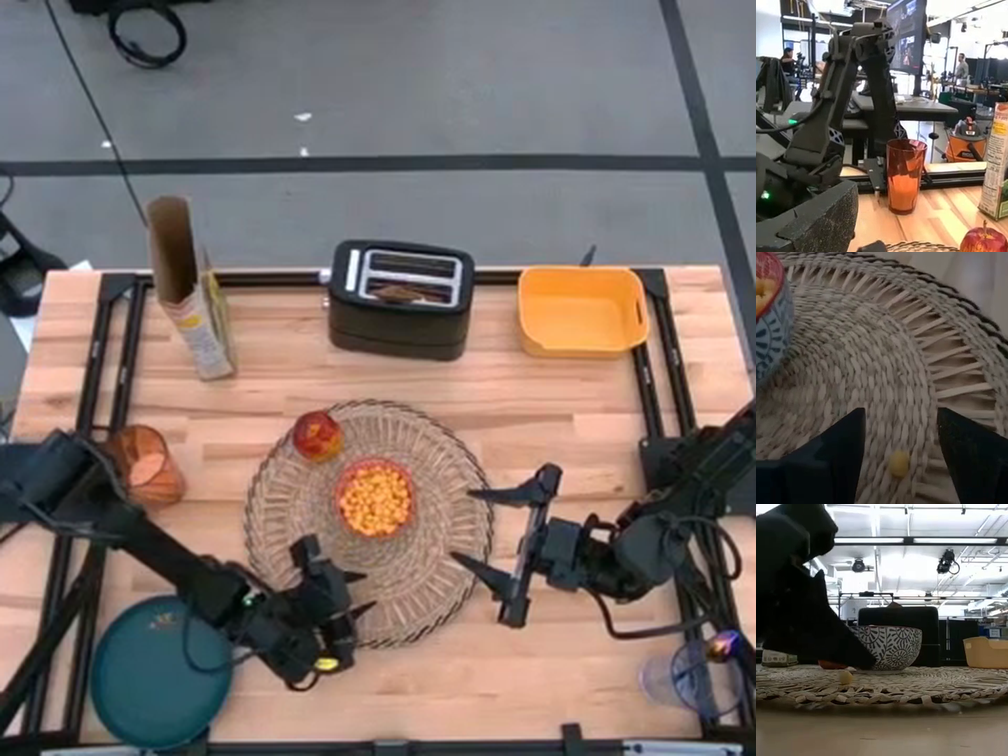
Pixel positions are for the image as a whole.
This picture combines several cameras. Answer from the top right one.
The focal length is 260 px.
the translucent orange cup at [904, 176] span across: 7.5 cm
the translucent orange cup at [904, 176] span: 16.7 cm
the translucent orange cup at [904, 176] distance from viewpoint: 55.1 cm
